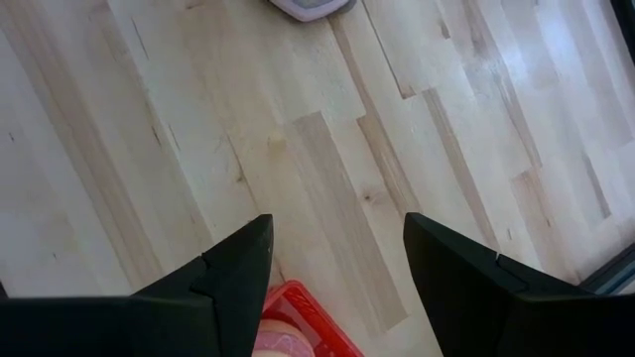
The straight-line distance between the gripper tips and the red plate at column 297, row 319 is 19.5 centimetres.
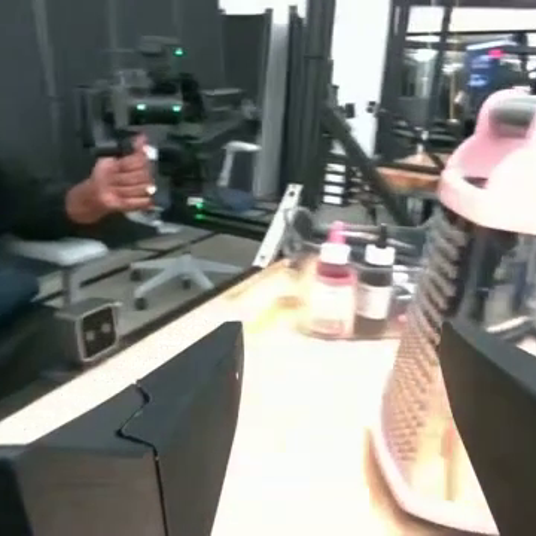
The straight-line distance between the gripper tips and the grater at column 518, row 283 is 16.3 centimetres.
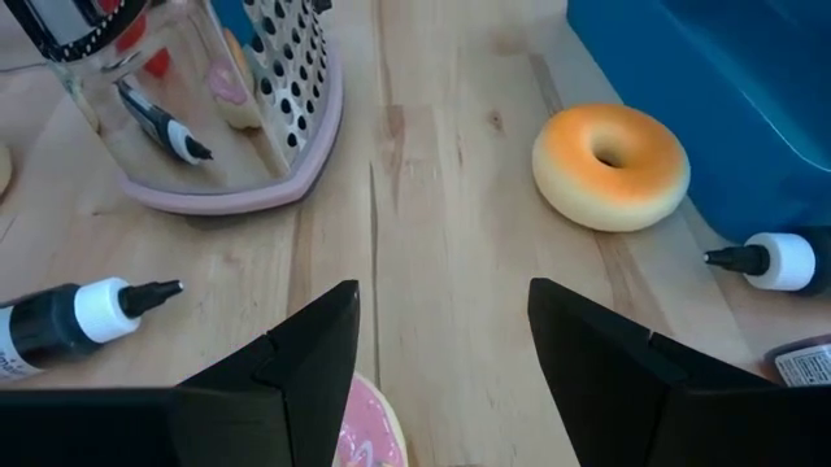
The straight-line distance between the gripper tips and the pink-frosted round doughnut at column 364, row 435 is 8.2 centimetres.
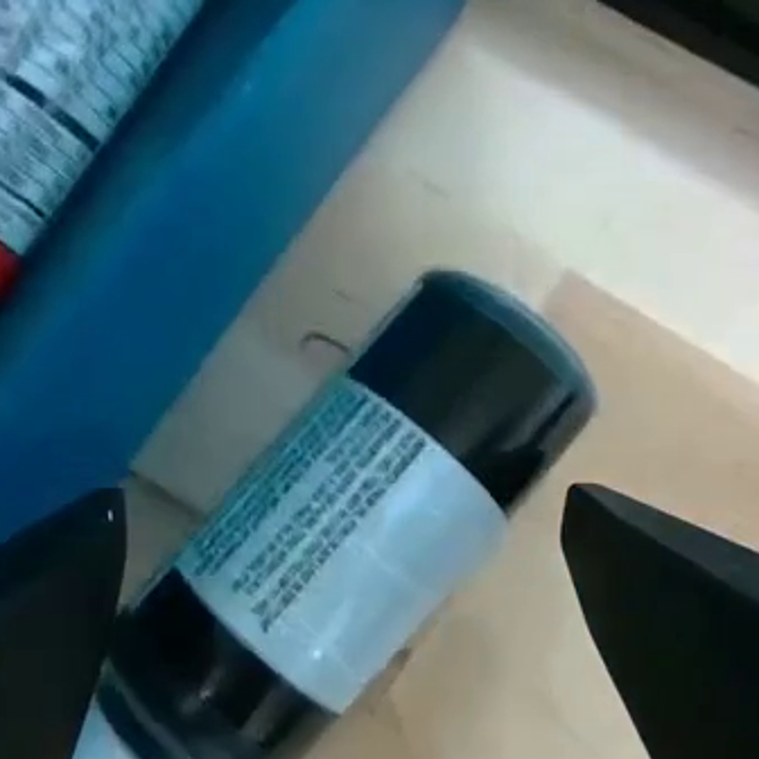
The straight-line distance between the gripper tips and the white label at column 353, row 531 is 1.3 centimetres.
